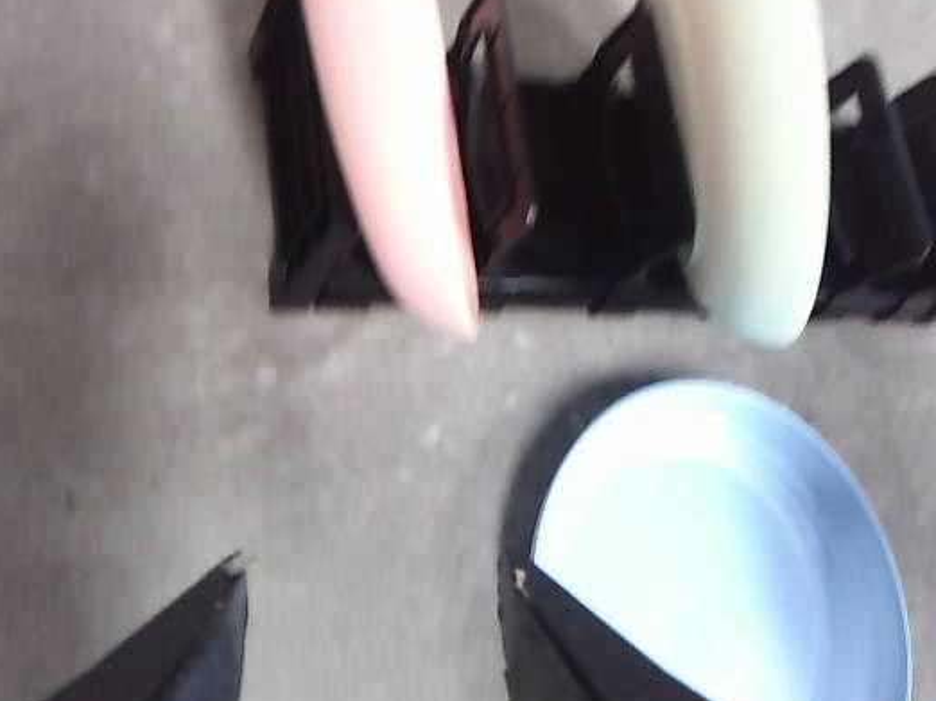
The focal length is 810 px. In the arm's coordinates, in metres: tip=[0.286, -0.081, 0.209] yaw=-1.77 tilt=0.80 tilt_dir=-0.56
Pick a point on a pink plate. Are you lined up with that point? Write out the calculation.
Pink plate: at (390, 131)
Spot straight below the gripper: (198, 653)
Error right in the picture ≈ 0.022 m
Error up in the picture ≈ 0.128 m
Picture right, in the arm's axes = (cos(yaw), sin(yaw)) = (cos(-1.77), sin(-1.77)) = (-0.198, -0.980)
Picture up, in the arm's axes = (-sin(yaw), cos(yaw)) = (0.980, -0.198)
Move = error right × picture right + error up × picture up = 0.022 × (-0.198, -0.980) + 0.128 × (0.980, -0.198) = (0.121, -0.047) m
Target = tip + move = (0.286, -0.081) + (0.121, -0.047) = (0.407, -0.128) m
Length of the move = √(0.121² + (-0.047)²) = 0.130 m
Lined up (within 0.02 m)? 0.130 ≥ 0.02, so no
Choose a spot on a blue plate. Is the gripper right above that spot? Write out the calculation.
Blue plate: at (721, 571)
Spot straight below the gripper: (198, 653)
Error right in the picture ≈ 0.238 m
Error up in the picture ≈ 0.041 m
Picture right, in the arm's axes = (cos(yaw), sin(yaw)) = (cos(-1.77), sin(-1.77)) = (-0.198, -0.980)
Picture up, in the arm's axes = (-sin(yaw), cos(yaw)) = (0.980, -0.198)
Move = error right × picture right + error up × picture up = 0.238 × (-0.198, -0.980) + 0.041 × (0.980, -0.198) = (-0.007, -0.241) m
Target = tip + move = (0.286, -0.081) + (-0.007, -0.241) = (0.279, -0.322) m
Length of the move = √((-0.007)² + (-0.241)²) = 0.241 m
Lined up (within 0.02 m)? 0.241 ≥ 0.02, so no
